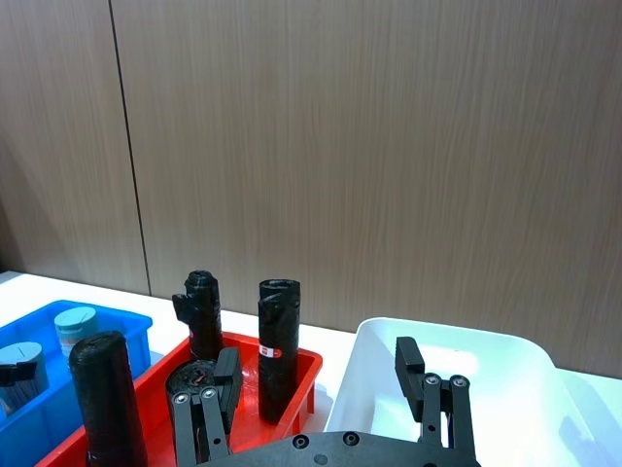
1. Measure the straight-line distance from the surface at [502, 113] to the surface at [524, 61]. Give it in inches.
2.4
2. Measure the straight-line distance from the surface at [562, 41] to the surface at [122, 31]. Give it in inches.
24.3
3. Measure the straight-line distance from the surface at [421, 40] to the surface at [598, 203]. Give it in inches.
11.9
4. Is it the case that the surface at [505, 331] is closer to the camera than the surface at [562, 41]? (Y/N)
N
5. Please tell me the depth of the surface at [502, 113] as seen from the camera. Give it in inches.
18.7
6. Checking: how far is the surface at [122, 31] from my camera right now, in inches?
23.7
